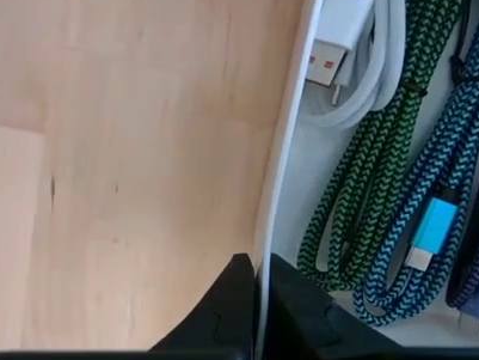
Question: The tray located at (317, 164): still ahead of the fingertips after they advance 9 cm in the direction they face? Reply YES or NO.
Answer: NO.

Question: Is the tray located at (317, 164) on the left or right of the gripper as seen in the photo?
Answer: Right.

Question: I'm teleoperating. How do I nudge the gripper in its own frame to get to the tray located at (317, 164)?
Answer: Right: 2.3 cm; up: 2.0 cm; forward: 3.8 cm.

